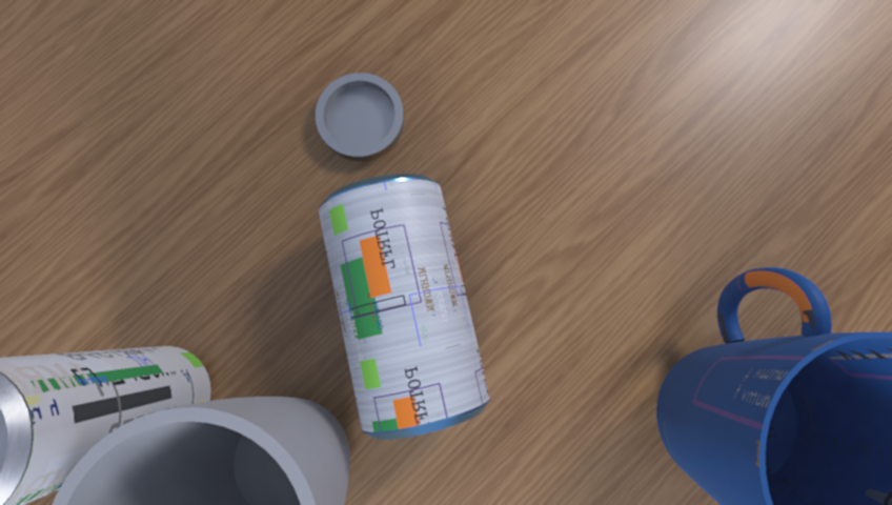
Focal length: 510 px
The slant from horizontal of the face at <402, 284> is 7 deg.
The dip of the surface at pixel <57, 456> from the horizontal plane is 90 deg.
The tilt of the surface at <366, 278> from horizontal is 21 deg.
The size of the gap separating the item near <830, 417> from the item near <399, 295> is 0.094 metres.
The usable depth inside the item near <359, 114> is 0.008 metres.
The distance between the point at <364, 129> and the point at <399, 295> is 0.126 metres.
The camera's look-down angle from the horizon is 82 deg.
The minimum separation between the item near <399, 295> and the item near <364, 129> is 0.031 metres.
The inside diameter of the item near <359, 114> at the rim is 0.043 metres.
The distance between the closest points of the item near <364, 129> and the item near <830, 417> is 0.198 metres.
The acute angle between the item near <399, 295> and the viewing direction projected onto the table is 13 deg.
